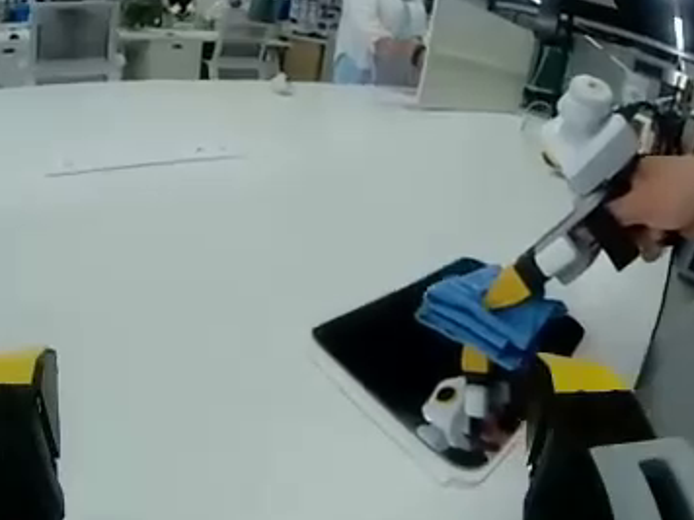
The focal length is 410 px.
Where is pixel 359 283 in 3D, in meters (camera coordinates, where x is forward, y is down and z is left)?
(0.419, 0.024, -0.013)

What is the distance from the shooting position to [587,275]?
1.727 feet

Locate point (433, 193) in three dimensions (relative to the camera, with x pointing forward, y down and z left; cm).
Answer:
(69.3, -11.0, -15.0)

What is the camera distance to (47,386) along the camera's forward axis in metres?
0.083

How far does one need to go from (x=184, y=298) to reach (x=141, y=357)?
0.081 meters

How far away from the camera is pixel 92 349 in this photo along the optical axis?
260 mm

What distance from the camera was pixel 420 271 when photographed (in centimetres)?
45.7

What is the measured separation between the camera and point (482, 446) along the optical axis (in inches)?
10.09

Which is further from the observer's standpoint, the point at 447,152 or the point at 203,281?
the point at 447,152

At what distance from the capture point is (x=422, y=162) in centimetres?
82.1

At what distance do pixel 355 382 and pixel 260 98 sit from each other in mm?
886

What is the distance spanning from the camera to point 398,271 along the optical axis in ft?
1.483

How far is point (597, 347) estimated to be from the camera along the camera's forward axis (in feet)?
1.239

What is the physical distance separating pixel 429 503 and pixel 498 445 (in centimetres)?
7.2

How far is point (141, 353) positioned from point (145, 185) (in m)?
0.321

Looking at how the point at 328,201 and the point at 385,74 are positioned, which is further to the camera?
the point at 385,74

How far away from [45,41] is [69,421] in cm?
147.5

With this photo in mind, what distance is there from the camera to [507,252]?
1.783 feet

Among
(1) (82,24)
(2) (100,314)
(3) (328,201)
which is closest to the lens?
(2) (100,314)

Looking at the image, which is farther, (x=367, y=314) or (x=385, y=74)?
(x=385, y=74)

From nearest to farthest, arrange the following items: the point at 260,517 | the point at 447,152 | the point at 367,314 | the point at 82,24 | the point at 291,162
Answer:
the point at 260,517
the point at 367,314
the point at 291,162
the point at 447,152
the point at 82,24

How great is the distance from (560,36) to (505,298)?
79.46 inches

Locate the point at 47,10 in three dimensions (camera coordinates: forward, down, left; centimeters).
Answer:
(95.5, -84.9, 102.3)
